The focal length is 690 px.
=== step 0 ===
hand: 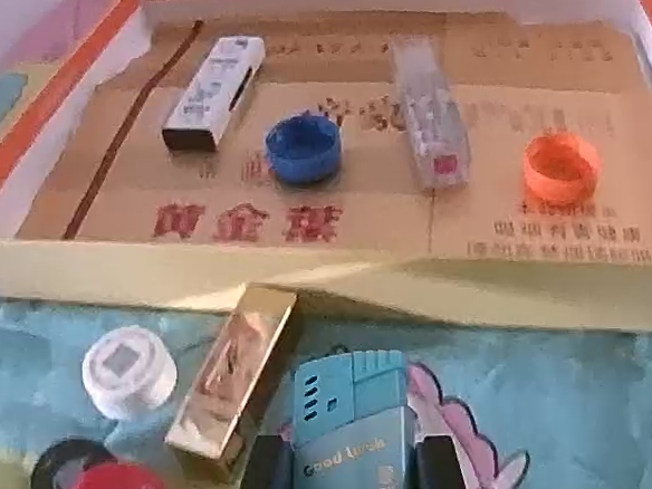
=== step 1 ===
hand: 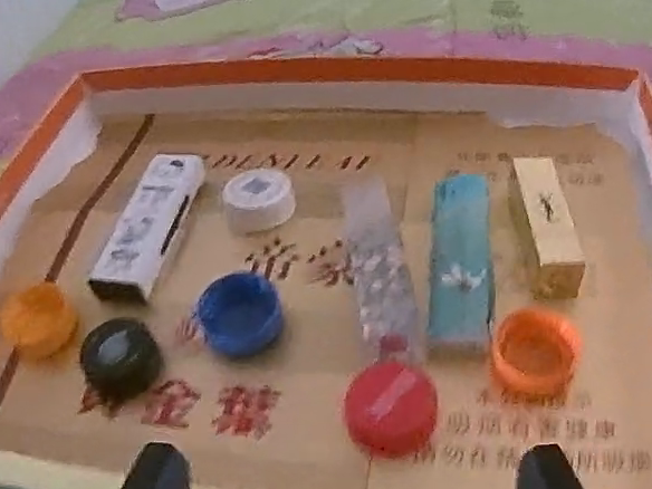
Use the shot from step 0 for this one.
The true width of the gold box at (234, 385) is 2.1 cm.
